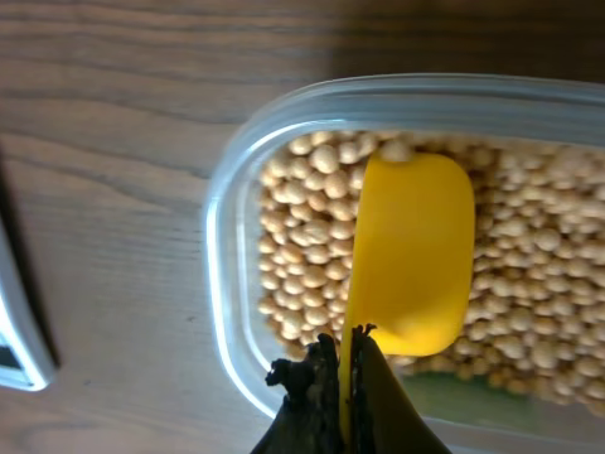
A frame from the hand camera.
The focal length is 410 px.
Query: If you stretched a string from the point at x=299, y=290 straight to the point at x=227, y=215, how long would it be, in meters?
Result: Just about 0.039 meters.
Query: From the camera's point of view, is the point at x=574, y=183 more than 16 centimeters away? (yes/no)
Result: No
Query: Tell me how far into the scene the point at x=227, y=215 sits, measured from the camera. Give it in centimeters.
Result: About 11.5 centimeters.
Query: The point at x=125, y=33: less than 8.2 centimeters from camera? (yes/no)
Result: No
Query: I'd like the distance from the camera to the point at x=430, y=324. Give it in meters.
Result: It's roughly 0.115 meters from the lens.
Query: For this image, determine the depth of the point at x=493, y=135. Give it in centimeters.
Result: Close to 9.2 centimeters.
